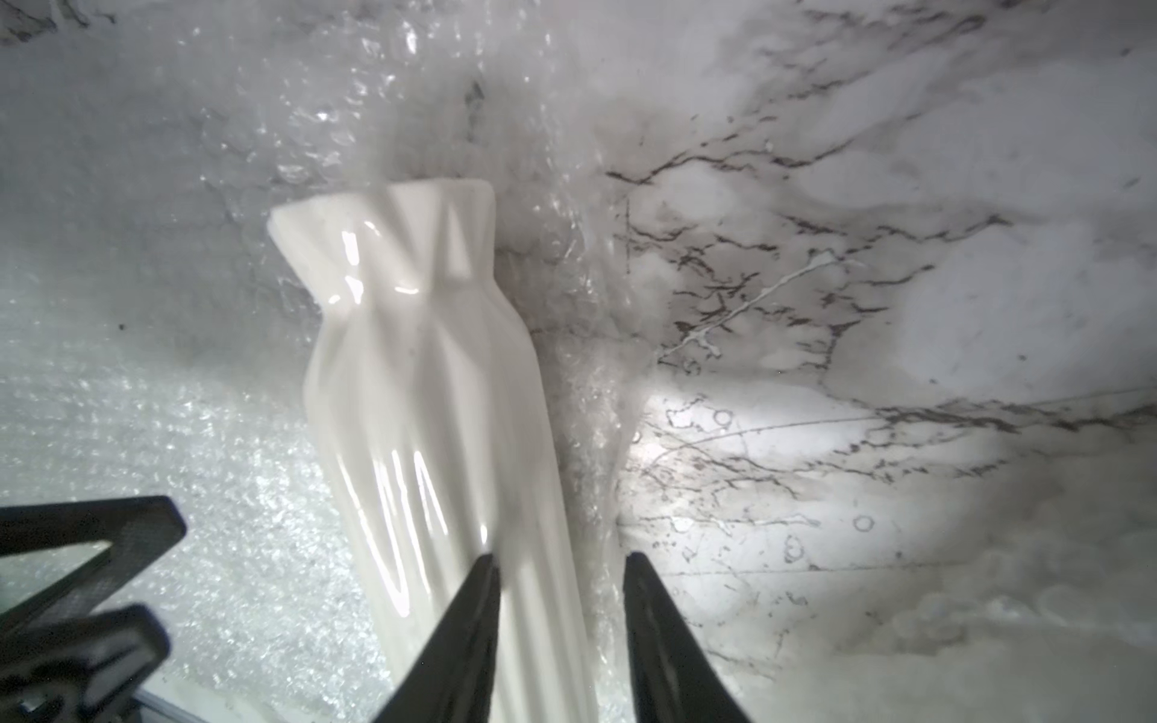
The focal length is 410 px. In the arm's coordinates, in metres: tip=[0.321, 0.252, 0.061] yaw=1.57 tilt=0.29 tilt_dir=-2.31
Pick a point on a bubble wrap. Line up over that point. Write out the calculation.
Bubble wrap: pixel (202, 111)
Going straight down, the gripper lands at: (597, 468)
Error right in the picture ≈ -0.139 m
Error up in the picture ≈ 0.110 m
Picture right, in the arm's axes = (cos(yaw), sin(yaw)) = (cos(1.57), sin(1.57)) = (0.001, 1.000)
Picture up, in the arm's axes = (-sin(yaw), cos(yaw)) = (-1.000, 0.001)
Move = error right × picture right + error up × picture up = -0.139 × (0.001, 1.000) + 0.110 × (-1.000, 0.001) = (-0.110, -0.139) m
New position = tip + move = (0.321, 0.252) + (-0.110, -0.139) = (0.211, 0.113) m
Length of the move = √((-0.110)² + (-0.139)²) = 0.177 m
Lined up before the move (within 0.02 m)? 0.177 ≥ 0.02, so no
